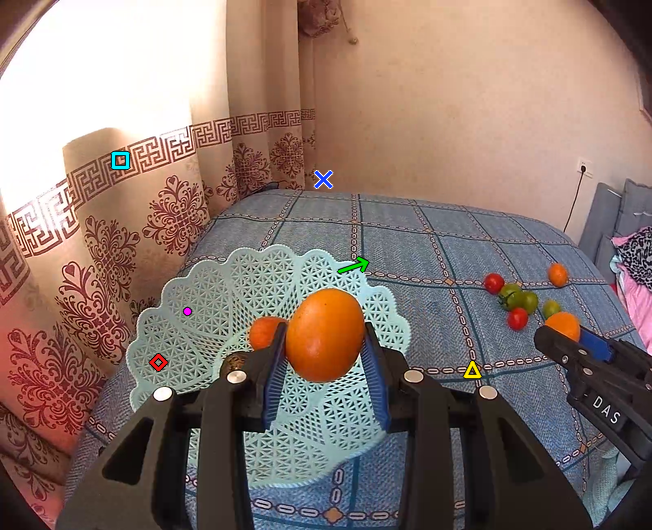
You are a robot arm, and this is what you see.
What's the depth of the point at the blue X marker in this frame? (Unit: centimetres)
113.6cm
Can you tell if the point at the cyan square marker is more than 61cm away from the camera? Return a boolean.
False
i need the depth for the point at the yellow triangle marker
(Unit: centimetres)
19.5cm
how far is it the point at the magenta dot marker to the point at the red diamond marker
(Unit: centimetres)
6.0cm
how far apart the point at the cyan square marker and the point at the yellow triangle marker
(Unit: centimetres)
50.6cm
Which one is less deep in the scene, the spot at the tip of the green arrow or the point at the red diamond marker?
The point at the red diamond marker
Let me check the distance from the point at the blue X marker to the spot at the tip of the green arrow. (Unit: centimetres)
91.5cm
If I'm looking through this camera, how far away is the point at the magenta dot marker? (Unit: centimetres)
20.9cm
